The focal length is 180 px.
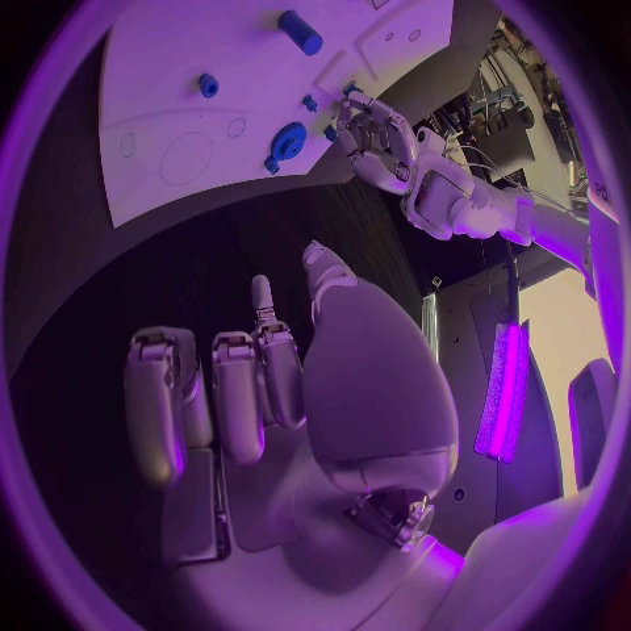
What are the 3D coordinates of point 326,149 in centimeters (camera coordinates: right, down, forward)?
(3.5, -29.4, 32.6)

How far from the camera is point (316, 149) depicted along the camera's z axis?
0.997ft

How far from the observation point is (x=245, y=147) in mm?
186

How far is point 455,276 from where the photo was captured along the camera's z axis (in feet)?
7.979

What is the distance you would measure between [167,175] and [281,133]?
0.518 ft

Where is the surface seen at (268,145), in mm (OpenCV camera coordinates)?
(-62, -201, 212)

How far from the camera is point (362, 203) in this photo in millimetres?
1672

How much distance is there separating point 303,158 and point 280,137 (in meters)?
0.125

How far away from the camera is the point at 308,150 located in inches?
11.50

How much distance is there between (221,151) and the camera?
0.165 meters

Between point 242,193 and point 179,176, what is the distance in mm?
146

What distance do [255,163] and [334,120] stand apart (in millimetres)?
154

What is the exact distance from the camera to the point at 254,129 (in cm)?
16.8

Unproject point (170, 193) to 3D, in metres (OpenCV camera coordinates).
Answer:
(-0.169, -0.118, 0.155)

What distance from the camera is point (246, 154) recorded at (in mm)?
199

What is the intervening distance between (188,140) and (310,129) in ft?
0.659

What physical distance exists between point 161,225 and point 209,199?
0.266ft

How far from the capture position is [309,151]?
0.980 feet
